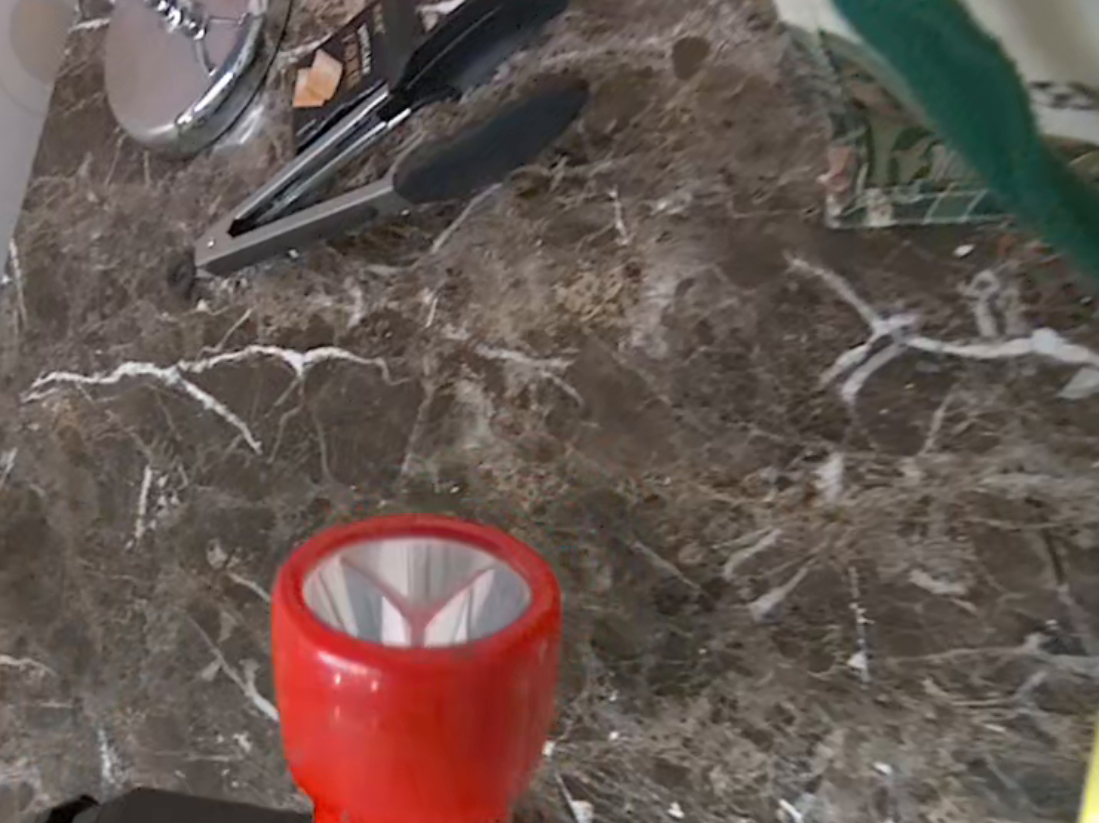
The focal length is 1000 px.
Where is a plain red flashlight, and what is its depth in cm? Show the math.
Location: (416, 604)
Edges: (288, 763), (525, 785)
Size in pixels = √((525 - 288)² + (785 - 763)²) = 238 px
True size ≈ 3.7 cm
Distance = focal length · true size / size in pixels = 1000 · 3.7 / 238 = 15.5 cm
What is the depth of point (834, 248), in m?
0.34
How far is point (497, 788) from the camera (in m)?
0.15
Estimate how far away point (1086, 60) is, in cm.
16.3
